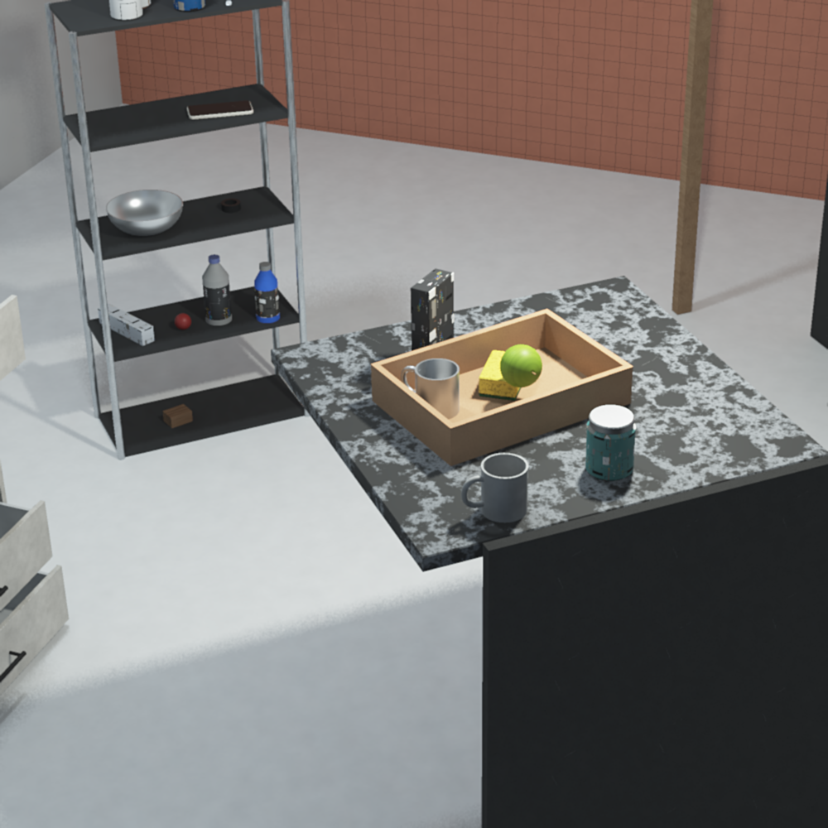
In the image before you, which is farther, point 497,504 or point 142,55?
point 142,55

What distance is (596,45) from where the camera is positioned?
242.75 inches

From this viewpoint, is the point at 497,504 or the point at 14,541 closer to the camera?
the point at 497,504

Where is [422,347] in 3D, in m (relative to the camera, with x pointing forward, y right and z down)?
(3.330, 0.016, -0.120)

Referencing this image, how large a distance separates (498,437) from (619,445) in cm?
22.6

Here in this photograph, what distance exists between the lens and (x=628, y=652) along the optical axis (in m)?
2.768

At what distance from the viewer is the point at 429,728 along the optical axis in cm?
388.6

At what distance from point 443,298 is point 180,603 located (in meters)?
1.299

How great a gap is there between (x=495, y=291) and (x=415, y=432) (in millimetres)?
2476

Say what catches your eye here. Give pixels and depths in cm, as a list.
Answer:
- jar (610, 443): 301.1 cm
- mug (501, 488): 292.2 cm

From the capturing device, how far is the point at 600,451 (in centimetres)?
302.4

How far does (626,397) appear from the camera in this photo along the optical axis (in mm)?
3257

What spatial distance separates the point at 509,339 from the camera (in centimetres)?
338.9

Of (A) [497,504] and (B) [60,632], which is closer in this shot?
(A) [497,504]

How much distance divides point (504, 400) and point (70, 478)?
180.8 centimetres

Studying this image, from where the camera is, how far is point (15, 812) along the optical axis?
3.686 metres

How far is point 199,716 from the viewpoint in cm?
393.0

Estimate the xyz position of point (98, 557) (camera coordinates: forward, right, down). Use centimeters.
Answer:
(443.8, -76.0, 34.6)
